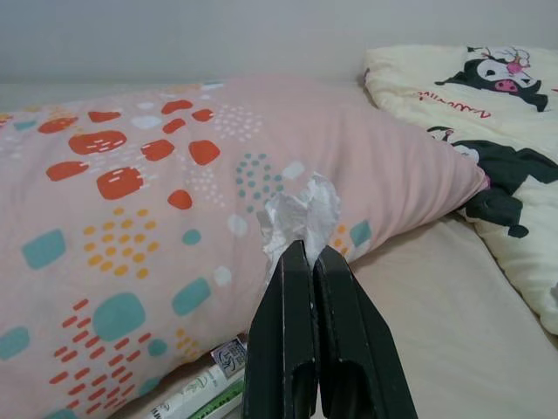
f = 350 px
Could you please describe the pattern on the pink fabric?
It has rounded blotches, dots and short dashes in red, teal, yellow and white.
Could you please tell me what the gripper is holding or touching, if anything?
The gripper is holding a crumpled white tissue at its tips.
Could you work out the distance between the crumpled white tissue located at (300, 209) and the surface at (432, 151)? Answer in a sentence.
The straight-line distance between the crumpled white tissue located at (300, 209) and the surface at (432, 151) is 362 millimetres.
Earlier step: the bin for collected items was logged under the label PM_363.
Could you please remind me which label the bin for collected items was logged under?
The bin for collected items was logged under the label PM_363.
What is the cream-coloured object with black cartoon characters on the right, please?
A pillow or cushion
